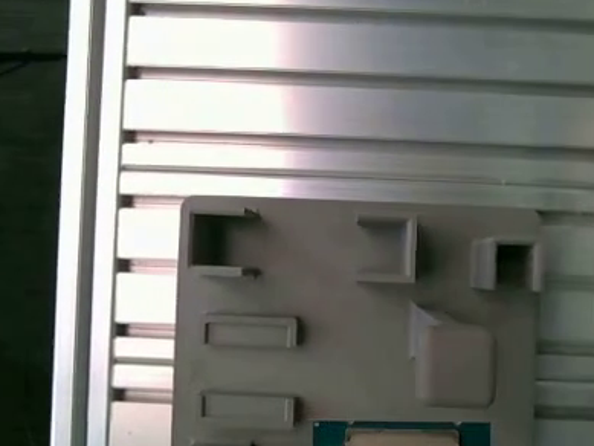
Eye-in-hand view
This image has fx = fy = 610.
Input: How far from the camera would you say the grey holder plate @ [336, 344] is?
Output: approx. 361 millimetres
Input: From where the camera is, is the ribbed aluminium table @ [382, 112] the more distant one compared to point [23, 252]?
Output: nope
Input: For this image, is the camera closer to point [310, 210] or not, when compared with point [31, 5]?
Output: yep
